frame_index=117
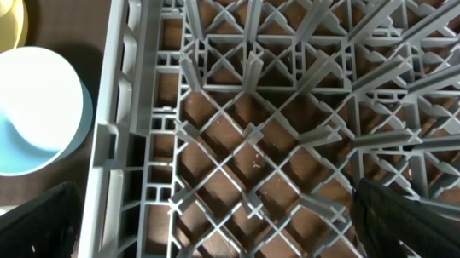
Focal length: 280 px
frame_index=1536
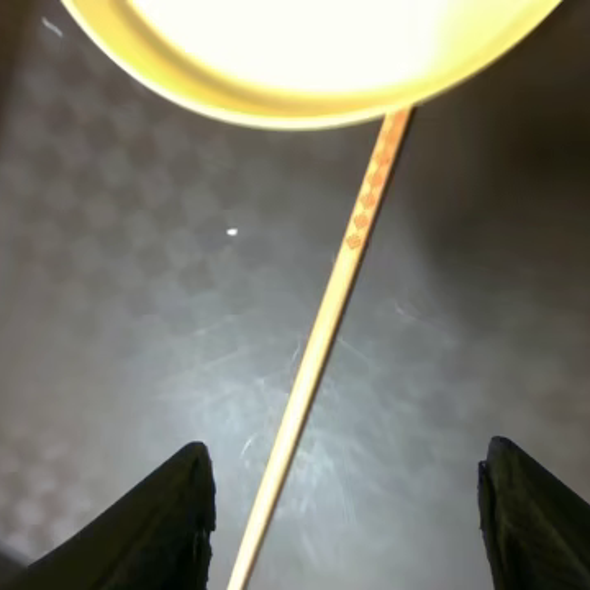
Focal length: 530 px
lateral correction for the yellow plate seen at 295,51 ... left
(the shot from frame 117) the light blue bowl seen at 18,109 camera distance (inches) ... 11.5
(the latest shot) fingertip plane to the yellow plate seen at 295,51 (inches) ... 4.8
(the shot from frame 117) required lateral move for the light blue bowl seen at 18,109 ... left
